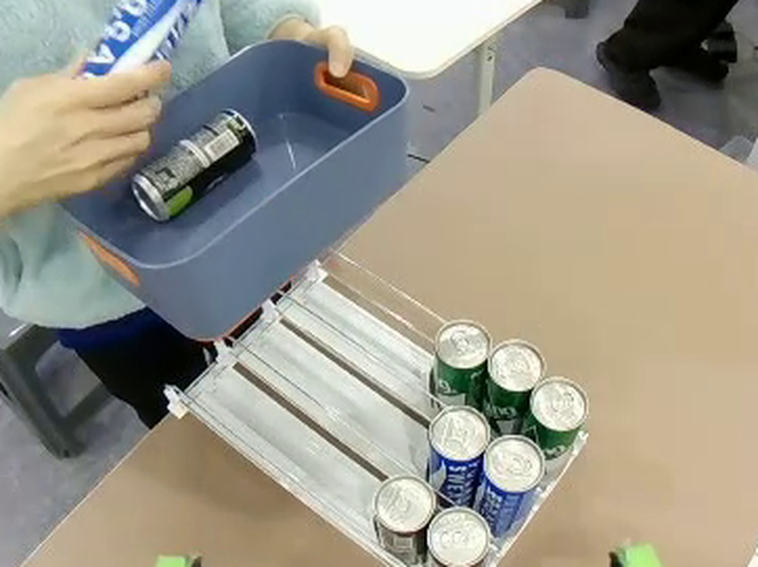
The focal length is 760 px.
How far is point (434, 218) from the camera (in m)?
0.948
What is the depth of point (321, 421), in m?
0.792
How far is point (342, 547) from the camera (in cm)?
72.4
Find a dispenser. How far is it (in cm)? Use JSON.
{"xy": [313, 375], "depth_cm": 82.1}
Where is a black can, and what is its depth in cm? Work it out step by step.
Location: (193, 168)
Edges: (140, 207), (249, 125)
Apparent span = √((249 - 140)² + (207 - 125)²) = 136 px
Physical span ≈ 12.5 cm
Depth = focal length × physical span / apparent span = 760 × 12.5 / 136 = 69.9 cm
